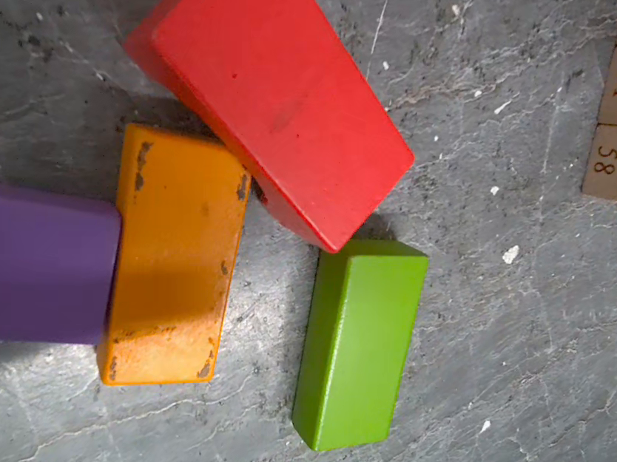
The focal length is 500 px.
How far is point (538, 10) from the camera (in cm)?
15.6
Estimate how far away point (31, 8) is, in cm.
10.3
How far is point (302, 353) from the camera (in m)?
0.159
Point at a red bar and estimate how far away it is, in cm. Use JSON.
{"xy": [268, 82], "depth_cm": 9.8}
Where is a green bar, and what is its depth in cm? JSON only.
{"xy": [359, 343], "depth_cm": 14.7}
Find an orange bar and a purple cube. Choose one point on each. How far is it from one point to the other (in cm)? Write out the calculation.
Orange bar: at (176, 254), depth ≈ 11.8 cm
Purple cube: at (34, 263), depth ≈ 10.3 cm
Offset across the image ≈ 2.8 cm
Depth offset = 11.8 - 10.3 = 1.5 cm
Total distance = √(offset across the image² + depth offset²) = √(2.8² + 1.5²) = 3.2 cm
